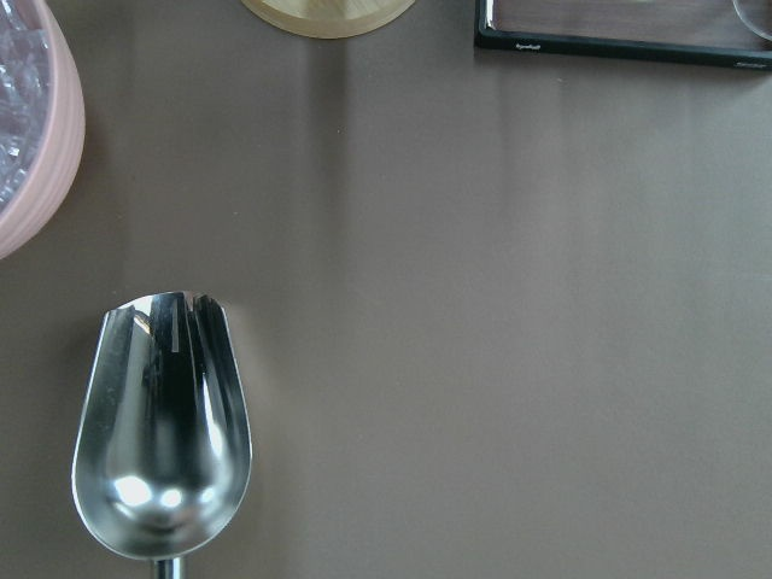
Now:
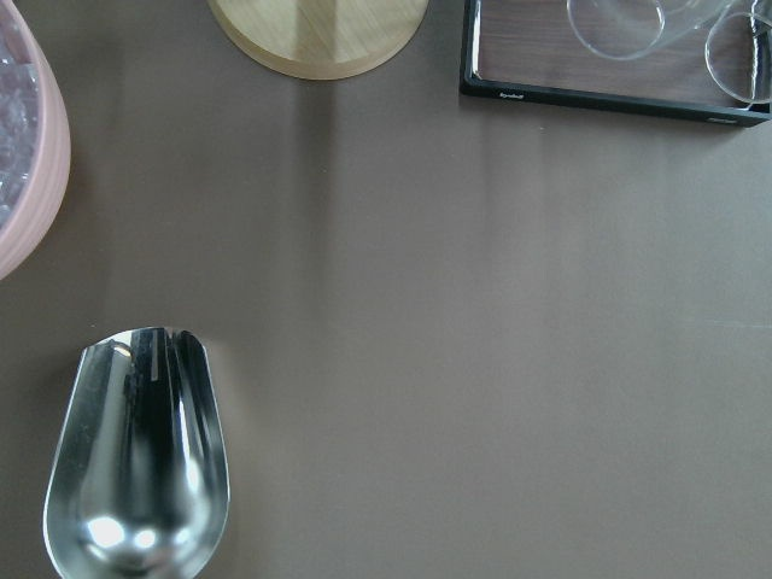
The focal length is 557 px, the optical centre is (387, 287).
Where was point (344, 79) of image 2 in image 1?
[355, 36]
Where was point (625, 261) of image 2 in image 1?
[649, 214]
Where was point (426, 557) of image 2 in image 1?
[450, 517]
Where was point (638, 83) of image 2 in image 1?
[661, 29]
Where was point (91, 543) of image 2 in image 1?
[118, 502]
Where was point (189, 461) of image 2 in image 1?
[212, 423]
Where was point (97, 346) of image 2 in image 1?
[118, 311]
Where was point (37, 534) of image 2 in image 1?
[68, 497]
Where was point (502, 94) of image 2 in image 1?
[518, 45]
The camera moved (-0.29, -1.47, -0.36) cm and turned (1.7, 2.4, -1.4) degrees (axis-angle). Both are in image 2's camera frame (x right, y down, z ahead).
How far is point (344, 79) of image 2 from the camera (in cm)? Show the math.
Same point in image 1: (355, 36)
Lens distortion: small
Corrected for the turn = (355, 36) rotated by (-1.7, -2.4, 1.4) degrees = (338, 54)
Shift in y = 54 - 79 = -25 px
Pixels from centre = 54 - 287 = -233 px
Depth = (focal length × move down - pixels from centre × move ahead) / shift = (557 × (-1.47) - (-233) × (-0.36)) / (-25) = (-818.79 - 83.88) / (-25) = -902.67 / (-25) = 36.1 cm
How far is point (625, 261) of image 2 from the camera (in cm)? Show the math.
Same point in image 1: (649, 214)
Lens distortion: small
Corrected for the turn = (649, 214) rotated by (-1.7, -2.4, 1.4) degrees = (622, 238)
Shift in y = 238 - 261 = -23 px
Pixels from centre = 238 - 287 = -49 px
Depth = (focal length × move down - pixels from centre × move ahead) / shift = (557 × (-1.47) - (-49) × (-0.36)) / (-23) = (-818.79 - 17.64) / (-23) = -836.43 / (-23) = 36.4 cm
